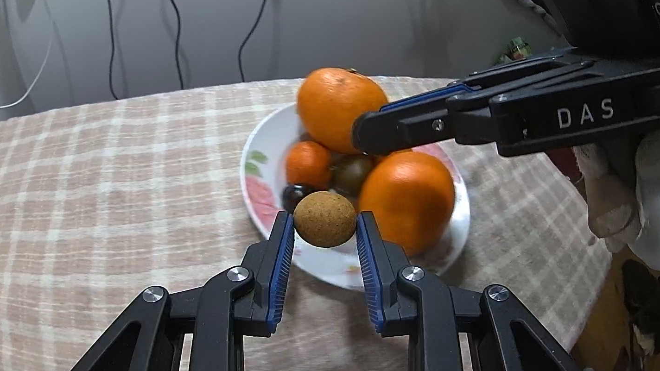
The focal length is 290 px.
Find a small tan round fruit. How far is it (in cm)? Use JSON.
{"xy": [325, 219], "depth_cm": 11.3}
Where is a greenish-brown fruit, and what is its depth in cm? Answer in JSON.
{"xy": [353, 172], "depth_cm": 20.9}
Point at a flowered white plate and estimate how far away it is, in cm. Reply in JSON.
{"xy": [257, 163], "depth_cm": 19.7}
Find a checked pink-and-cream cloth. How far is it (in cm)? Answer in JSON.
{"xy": [99, 172], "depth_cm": 18.1}
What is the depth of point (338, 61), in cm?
55.5
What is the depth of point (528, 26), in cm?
68.3
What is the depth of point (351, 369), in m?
0.132
